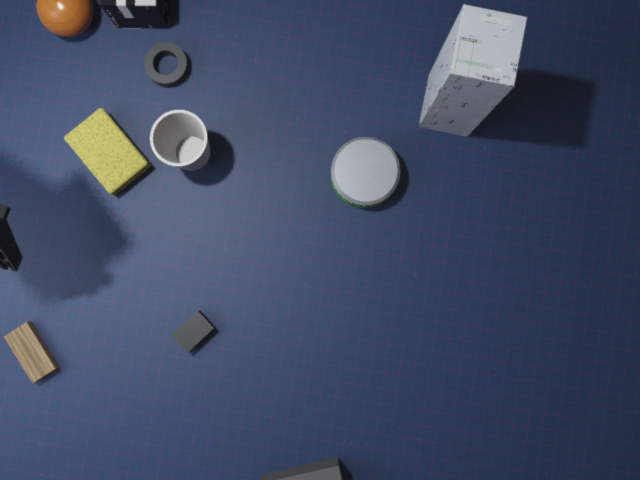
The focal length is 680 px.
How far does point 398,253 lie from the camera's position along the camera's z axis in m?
0.863

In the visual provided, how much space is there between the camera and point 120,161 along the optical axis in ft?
2.773

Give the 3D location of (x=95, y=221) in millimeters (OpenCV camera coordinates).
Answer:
(-285, -23, 867)

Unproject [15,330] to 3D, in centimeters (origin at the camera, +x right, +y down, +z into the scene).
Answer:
(-37.4, 11.1, 84.0)

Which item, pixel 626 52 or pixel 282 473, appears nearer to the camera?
pixel 282 473

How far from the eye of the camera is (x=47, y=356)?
32.99 inches

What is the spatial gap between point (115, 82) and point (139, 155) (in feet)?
0.368

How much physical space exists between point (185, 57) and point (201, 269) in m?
0.269

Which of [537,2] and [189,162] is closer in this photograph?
[189,162]

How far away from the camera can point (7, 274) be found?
0.862m

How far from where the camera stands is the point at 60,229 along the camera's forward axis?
86.6 centimetres

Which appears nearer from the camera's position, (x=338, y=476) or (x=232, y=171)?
(x=338, y=476)

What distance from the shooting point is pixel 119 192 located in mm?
864

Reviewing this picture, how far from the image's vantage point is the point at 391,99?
2.883ft

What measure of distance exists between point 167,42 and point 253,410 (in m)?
0.475

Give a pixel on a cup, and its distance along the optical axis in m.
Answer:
(180, 140), 0.869 m

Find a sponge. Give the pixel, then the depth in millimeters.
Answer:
(108, 152), 846 millimeters

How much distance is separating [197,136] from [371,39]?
257 millimetres

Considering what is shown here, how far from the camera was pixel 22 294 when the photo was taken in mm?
860
